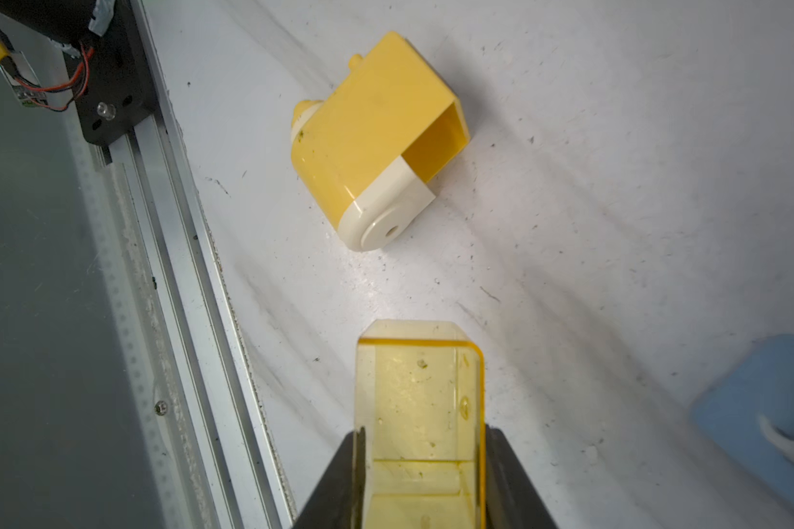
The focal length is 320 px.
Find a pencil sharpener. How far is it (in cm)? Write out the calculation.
Pixel: (373, 148)
Edge pixels: (315, 199), (446, 84)
Size in the image = sqrt((446 - 315)^2 + (199 - 84)^2) = 174 px
Real size ≈ 8.0 cm
Depth = focal length * real size / size in the image = 320 * 8.0 / 174 = 14.7 cm
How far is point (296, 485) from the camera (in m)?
0.208
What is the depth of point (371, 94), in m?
0.152
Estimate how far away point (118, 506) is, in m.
0.244
